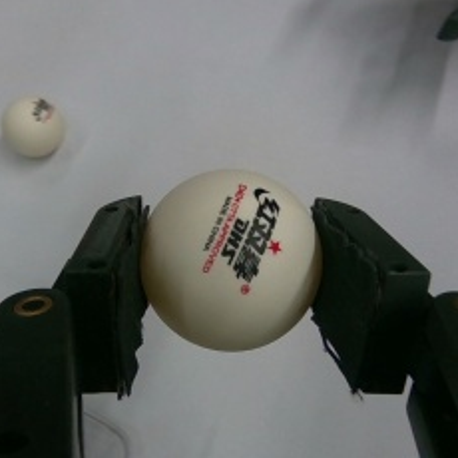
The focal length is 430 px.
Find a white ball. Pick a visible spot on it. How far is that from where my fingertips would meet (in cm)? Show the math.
Where the fingertips would meet: pixel (226, 244), depth ≈ 11.2 cm
White ball: pixel (32, 120), depth ≈ 26.9 cm
Forward = object depth - fingertip depth = 26.9 - 11.2 = 15.7 cm
Right of the fingertips ≈ -10.6 cm
Down from the fingertips ≈ -6.8 cm
Total distance = √(forward² + right² + down²) = √(15.7² + (-10.6)² + (-6.8)²) = 20.1 cm
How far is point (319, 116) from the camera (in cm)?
32.2
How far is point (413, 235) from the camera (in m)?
0.287
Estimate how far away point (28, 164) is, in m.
0.298
